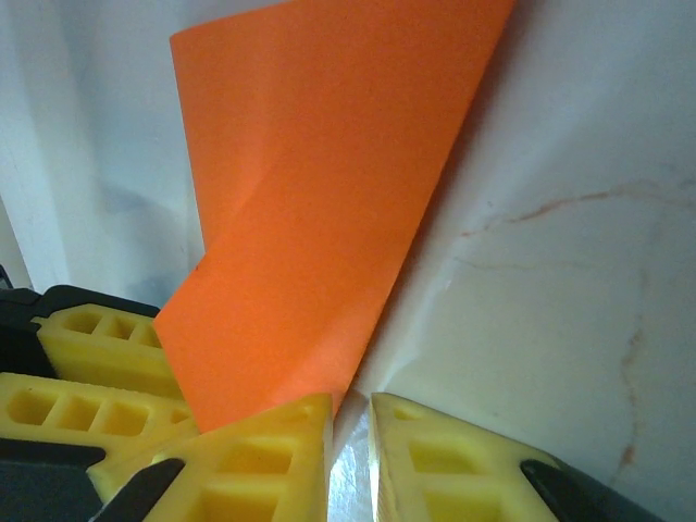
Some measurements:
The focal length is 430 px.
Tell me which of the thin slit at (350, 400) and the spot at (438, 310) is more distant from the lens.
The thin slit at (350, 400).

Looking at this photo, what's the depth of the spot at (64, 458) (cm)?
10.2 cm.

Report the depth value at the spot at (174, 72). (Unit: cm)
11.0 cm.

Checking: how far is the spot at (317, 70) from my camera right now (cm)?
7.0 cm.

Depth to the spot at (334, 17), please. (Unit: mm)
66 mm.

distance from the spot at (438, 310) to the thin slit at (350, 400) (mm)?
39 mm.

